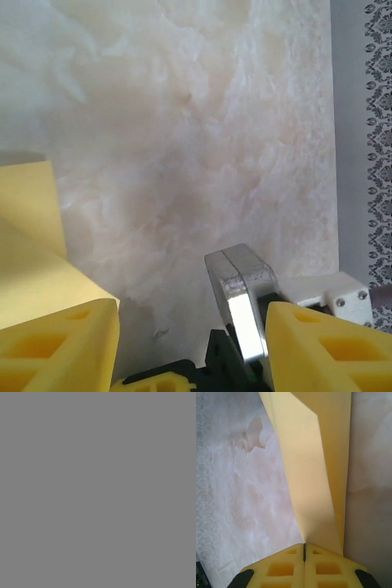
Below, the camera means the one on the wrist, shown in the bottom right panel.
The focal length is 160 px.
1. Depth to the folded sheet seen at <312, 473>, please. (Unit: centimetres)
About 6.8 cm.
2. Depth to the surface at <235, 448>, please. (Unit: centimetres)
About 17.4 cm.
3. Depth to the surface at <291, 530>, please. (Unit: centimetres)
About 11.0 cm.
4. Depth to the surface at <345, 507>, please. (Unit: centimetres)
About 7.4 cm.
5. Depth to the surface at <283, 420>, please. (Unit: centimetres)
About 6.8 cm.
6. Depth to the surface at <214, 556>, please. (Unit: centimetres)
About 31.2 cm.
